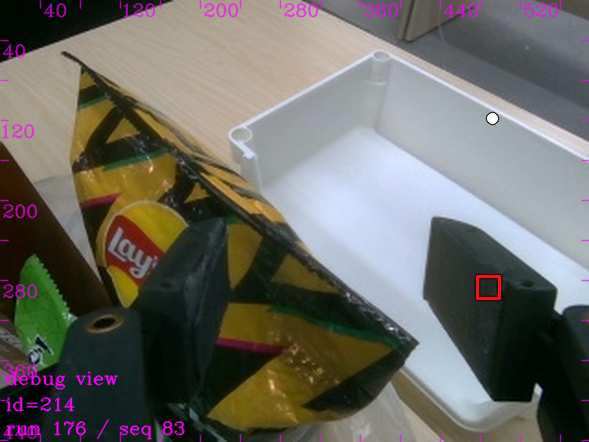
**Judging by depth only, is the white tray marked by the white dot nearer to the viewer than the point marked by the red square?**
no

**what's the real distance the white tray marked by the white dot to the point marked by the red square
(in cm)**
31.5 cm

